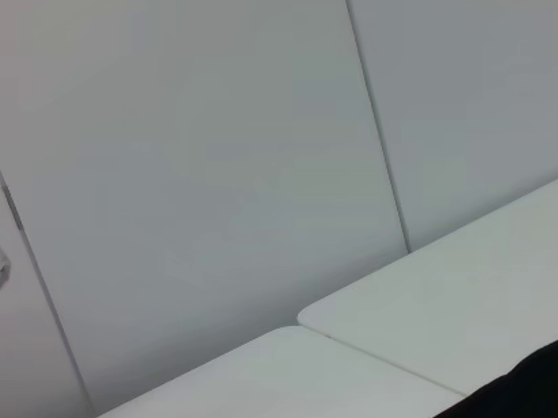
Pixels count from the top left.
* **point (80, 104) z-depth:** 79.7 centimetres
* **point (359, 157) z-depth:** 93.5 centimetres
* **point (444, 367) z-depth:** 68.0 centimetres
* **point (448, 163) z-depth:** 98.9 centimetres
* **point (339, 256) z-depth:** 94.6 centimetres
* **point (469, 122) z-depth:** 99.1 centimetres
